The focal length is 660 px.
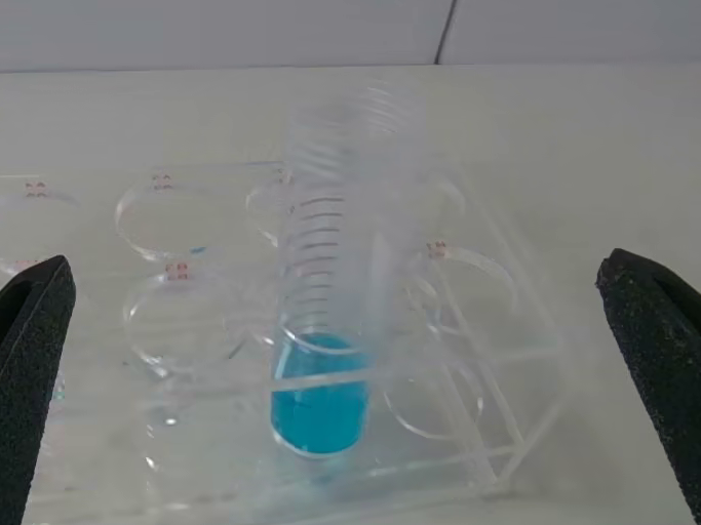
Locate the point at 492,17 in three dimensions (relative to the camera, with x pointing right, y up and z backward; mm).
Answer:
(81, 142, -403)

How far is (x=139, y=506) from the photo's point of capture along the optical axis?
19.5 centimetres

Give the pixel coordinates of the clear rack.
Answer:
(510,384)

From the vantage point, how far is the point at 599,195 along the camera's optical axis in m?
0.356

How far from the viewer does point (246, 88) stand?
1.193 ft

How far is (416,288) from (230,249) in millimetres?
80

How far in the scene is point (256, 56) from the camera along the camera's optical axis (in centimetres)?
37.3

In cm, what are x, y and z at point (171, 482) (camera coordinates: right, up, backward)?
(-5.6, -6.9, -20.1)

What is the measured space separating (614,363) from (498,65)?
22.2 cm

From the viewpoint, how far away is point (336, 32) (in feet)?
1.236

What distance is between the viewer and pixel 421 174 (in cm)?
33.7

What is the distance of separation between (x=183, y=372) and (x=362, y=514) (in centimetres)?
7.8

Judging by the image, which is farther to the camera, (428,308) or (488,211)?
(488,211)

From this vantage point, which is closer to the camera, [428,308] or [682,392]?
[682,392]

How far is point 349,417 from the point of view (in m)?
0.194

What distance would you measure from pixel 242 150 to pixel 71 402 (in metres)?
0.160

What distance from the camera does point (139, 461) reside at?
203 mm

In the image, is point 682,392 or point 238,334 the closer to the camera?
point 682,392
